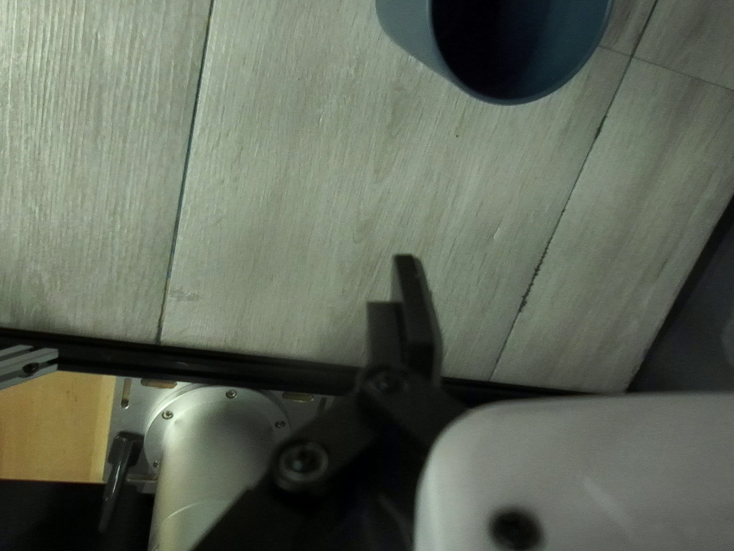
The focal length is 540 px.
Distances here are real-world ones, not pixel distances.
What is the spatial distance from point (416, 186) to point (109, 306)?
256mm

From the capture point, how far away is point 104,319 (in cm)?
42.1

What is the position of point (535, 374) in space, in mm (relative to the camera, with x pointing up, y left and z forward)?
(-98, -167, 549)

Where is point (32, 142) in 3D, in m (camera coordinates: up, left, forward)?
(0.088, 0.220, 0.354)

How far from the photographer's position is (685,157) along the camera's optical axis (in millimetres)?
473

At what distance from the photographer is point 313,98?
0.383 m

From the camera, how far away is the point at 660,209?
1.615ft

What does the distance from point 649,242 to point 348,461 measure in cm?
48.8

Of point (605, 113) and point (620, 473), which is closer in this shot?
point (620, 473)

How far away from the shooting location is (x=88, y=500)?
1.645ft

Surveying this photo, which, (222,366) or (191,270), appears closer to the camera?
(191,270)

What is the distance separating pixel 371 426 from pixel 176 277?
1.145 ft

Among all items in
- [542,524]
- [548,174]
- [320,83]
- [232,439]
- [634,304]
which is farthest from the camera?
[634,304]

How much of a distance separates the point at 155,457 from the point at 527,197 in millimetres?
391

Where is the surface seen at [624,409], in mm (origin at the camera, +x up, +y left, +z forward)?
(-20, -38, 82)

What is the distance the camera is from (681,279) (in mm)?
535

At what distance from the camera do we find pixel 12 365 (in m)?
0.377

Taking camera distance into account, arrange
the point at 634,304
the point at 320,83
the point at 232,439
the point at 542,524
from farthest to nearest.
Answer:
the point at 634,304, the point at 232,439, the point at 320,83, the point at 542,524

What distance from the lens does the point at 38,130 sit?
352 mm

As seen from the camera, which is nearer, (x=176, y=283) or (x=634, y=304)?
(x=176, y=283)

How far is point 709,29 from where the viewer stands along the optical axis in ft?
1.397

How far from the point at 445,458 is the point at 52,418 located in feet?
1.551

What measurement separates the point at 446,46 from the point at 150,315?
0.976 ft
